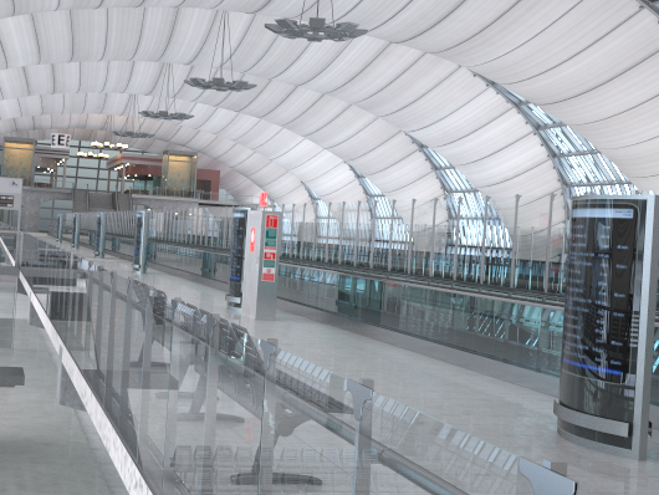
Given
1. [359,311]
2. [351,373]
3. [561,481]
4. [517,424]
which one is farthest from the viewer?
[359,311]

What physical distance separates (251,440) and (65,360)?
9124 millimetres

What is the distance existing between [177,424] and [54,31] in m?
59.5

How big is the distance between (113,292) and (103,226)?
37308 mm

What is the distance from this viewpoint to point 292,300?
68.2 ft

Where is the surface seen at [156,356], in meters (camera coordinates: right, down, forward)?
(-0.97, 0.61, 6.10)

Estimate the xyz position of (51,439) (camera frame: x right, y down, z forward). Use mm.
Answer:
(-8134, 5627, 31908)

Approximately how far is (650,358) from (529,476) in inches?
248

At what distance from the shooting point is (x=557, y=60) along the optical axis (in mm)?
51763

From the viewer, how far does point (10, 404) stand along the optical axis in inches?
1468

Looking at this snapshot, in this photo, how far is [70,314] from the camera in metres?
12.1

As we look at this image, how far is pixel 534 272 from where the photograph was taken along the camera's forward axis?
15.1 meters

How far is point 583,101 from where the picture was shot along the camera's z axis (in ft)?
177

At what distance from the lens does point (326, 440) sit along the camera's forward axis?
3.10m

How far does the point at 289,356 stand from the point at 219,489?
1.09 meters

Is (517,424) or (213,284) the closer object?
(517,424)

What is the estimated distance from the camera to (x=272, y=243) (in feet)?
60.0

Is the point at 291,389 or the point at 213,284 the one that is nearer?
the point at 291,389

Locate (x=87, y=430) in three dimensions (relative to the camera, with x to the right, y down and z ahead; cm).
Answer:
(-757, 574, 3417)

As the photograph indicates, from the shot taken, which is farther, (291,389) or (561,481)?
(291,389)

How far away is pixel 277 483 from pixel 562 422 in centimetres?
555

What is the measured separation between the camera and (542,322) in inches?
459

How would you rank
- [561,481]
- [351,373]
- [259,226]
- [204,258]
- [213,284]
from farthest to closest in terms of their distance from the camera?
[204,258] → [213,284] → [259,226] → [351,373] → [561,481]
